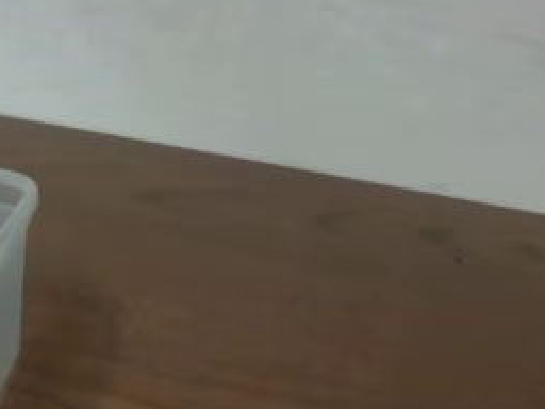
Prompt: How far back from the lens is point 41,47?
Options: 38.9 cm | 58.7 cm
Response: 58.7 cm

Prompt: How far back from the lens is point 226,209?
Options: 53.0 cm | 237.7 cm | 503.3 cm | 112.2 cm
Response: 53.0 cm

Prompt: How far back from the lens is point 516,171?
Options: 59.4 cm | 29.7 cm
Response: 59.4 cm

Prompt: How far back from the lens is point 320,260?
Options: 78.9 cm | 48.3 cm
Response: 48.3 cm

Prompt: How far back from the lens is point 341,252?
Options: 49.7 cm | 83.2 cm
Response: 49.7 cm

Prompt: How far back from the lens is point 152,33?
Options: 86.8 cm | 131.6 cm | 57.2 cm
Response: 57.2 cm

